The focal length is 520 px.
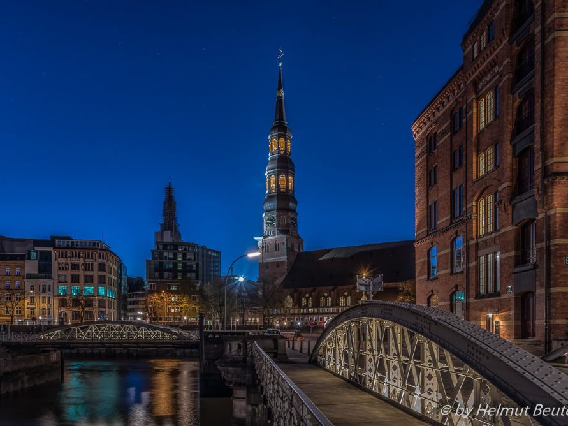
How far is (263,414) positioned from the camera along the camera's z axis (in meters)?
22.4

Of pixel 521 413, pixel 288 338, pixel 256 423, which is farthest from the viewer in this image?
pixel 288 338

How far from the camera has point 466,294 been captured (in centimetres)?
3201

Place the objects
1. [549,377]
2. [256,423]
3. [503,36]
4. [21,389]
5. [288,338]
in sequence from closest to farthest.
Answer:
[549,377]
[256,423]
[503,36]
[21,389]
[288,338]

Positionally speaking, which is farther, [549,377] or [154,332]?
[154,332]

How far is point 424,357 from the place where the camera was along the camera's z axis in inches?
418

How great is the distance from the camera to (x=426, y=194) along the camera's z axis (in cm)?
4105

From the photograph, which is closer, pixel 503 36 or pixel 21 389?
pixel 503 36

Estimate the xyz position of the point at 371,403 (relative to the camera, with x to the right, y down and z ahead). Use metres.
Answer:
(2.05, 4.43, 12.25)

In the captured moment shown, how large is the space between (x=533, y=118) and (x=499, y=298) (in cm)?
935

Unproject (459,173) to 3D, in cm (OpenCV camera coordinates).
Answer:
(1154, -262, 3474)

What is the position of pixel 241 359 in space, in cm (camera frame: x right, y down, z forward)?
(-216, 749, 2679)

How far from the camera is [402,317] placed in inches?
402

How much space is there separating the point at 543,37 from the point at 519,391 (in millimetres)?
22647

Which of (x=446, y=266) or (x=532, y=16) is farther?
(x=446, y=266)

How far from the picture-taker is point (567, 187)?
2297 centimetres

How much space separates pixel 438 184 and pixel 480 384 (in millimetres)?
31267

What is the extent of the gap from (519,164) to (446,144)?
388 inches

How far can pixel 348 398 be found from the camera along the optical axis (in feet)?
42.0

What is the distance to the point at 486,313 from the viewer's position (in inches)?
1153

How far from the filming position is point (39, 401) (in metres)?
37.9

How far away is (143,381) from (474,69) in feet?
123

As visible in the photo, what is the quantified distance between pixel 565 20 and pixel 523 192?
8166 millimetres
